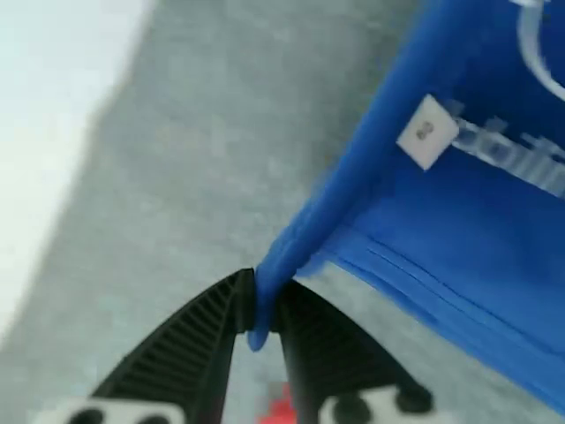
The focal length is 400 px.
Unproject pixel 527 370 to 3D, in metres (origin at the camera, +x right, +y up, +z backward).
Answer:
(0.107, -0.069, -0.174)

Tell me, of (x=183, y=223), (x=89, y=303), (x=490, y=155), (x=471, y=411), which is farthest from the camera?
(x=89, y=303)

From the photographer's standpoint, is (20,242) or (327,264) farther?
(20,242)

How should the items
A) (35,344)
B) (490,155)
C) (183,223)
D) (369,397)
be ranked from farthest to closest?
(35,344)
(183,223)
(490,155)
(369,397)

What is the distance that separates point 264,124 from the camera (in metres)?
0.25

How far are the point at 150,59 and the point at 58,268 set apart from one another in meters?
0.21

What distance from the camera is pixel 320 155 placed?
0.23m

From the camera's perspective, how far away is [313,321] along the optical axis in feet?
0.35

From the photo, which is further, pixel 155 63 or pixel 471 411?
pixel 155 63

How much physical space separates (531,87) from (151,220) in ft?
0.84

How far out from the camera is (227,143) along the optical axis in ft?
0.88

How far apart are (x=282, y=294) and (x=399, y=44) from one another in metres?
0.15

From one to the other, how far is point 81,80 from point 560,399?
1.176 feet

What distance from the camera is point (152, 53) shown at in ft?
1.00

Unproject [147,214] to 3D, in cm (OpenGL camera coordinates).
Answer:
(-10.4, -0.1, -31.0)

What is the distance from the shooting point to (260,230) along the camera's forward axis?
0.838 ft

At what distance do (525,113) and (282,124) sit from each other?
129 mm

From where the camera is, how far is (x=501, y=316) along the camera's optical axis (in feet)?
0.57

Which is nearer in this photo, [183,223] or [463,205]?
[463,205]

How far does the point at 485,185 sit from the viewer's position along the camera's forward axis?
174mm

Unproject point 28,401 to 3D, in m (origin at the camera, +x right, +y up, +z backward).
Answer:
(-0.263, -0.196, -0.413)

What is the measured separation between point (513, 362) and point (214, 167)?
20.2cm

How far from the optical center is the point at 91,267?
351 millimetres
